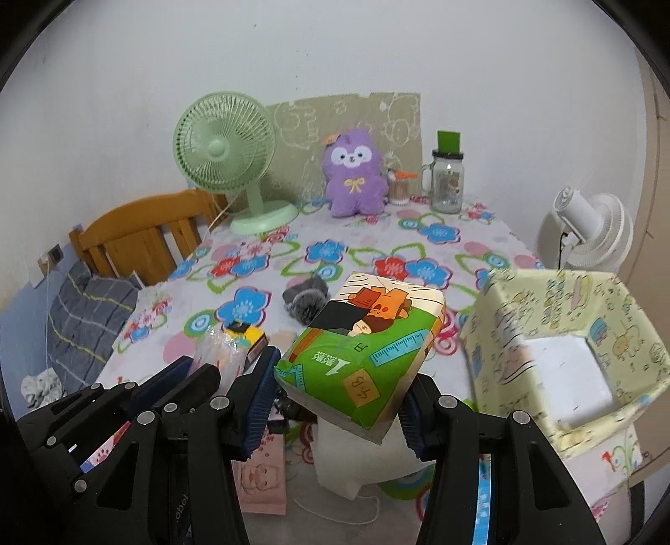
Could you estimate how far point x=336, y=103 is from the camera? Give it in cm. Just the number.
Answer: 52.2
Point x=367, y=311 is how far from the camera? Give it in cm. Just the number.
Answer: 11.4
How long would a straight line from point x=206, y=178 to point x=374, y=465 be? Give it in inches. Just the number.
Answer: 20.9
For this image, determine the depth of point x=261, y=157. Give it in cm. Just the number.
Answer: 43.7
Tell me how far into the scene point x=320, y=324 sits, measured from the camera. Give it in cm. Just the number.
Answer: 11.6
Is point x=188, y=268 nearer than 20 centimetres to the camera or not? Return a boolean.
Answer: false
